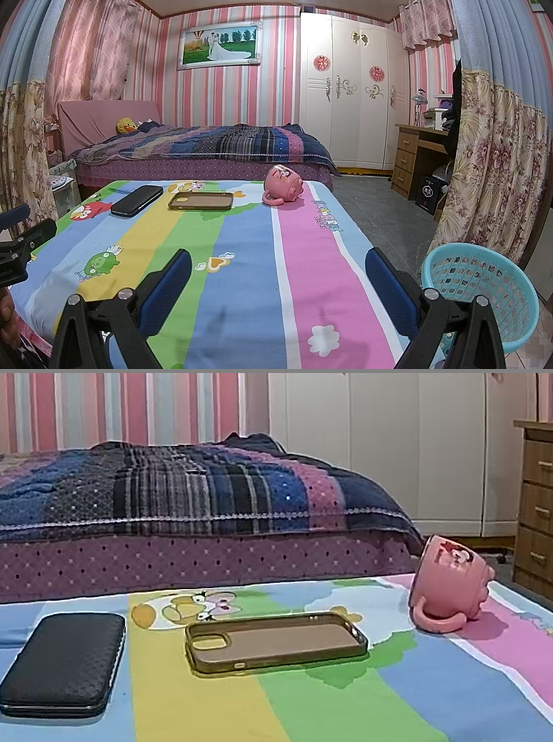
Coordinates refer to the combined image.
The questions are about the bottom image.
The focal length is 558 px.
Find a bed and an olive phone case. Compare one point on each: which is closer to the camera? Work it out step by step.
Bed: at (46, 516), depth ≈ 121.7 cm
Olive phone case: at (277, 642), depth ≈ 47.9 cm
Depths: 47.9 < 121.7
Answer: olive phone case
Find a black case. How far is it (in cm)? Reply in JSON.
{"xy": [61, 664], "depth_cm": 41.9}
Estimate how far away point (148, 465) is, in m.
1.535
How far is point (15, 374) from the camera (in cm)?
288.8
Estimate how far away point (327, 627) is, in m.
0.505
